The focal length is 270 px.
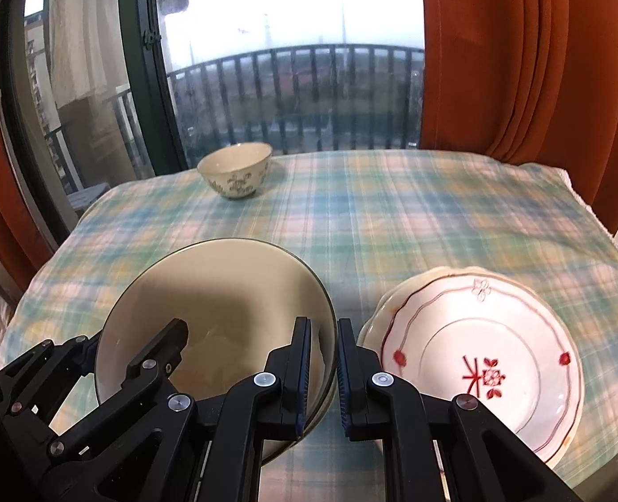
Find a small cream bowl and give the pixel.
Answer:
(235, 170)

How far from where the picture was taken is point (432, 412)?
0.212 ft

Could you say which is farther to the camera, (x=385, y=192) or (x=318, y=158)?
(x=318, y=158)

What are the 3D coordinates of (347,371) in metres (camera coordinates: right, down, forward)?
(0.012, 0.039, 0.083)

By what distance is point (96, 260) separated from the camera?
1.164ft

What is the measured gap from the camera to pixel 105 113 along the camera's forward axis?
0.72 m

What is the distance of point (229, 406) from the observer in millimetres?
64

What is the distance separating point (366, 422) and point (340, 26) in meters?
0.71

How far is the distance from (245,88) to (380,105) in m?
0.35

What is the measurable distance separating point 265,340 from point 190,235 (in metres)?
0.27

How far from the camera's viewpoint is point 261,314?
16.5 cm

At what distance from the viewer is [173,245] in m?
0.37

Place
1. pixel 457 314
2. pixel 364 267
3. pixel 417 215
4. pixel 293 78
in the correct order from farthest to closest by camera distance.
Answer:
1. pixel 293 78
2. pixel 417 215
3. pixel 364 267
4. pixel 457 314

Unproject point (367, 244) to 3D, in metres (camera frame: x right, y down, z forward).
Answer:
(0.072, -0.008, 0.335)

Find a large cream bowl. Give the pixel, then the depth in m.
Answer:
(216, 290), 0.165 m

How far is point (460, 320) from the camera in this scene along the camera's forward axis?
20.7 centimetres

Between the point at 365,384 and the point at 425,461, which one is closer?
the point at 425,461

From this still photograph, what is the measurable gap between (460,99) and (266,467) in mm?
658

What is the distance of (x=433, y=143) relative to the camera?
21.20 inches
